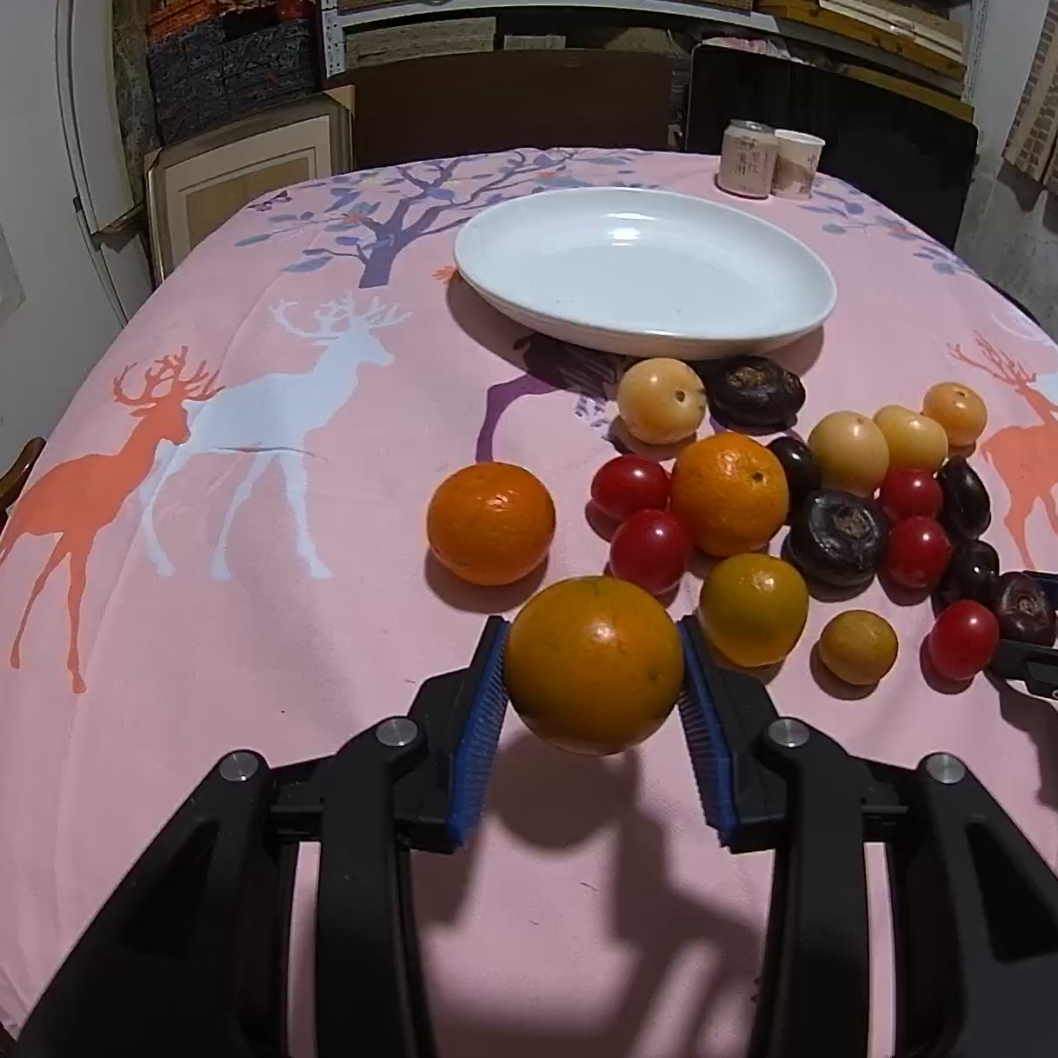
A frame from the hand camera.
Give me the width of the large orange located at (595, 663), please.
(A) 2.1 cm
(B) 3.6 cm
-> (B)
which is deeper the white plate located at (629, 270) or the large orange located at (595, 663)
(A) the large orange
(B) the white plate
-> (B)
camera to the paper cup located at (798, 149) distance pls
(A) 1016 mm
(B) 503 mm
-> (B)
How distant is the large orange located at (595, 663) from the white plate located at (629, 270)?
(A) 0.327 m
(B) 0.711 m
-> (A)
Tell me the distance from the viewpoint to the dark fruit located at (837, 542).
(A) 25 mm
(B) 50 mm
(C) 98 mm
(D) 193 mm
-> (D)
